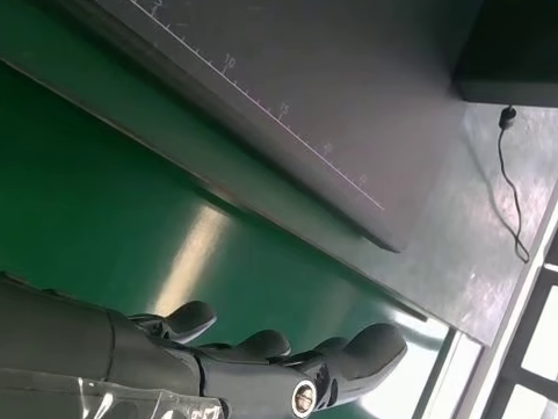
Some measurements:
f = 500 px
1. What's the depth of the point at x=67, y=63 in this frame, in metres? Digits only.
0.242
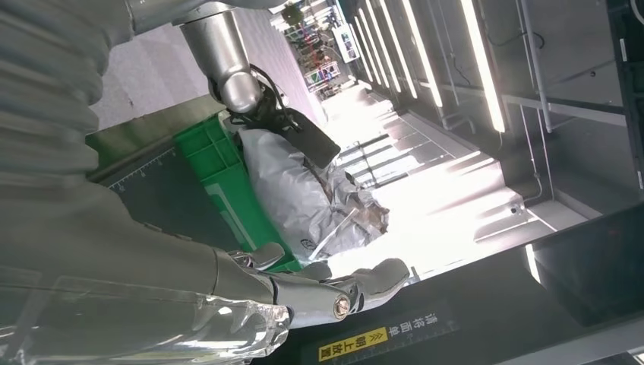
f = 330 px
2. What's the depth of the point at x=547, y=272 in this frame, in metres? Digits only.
0.392
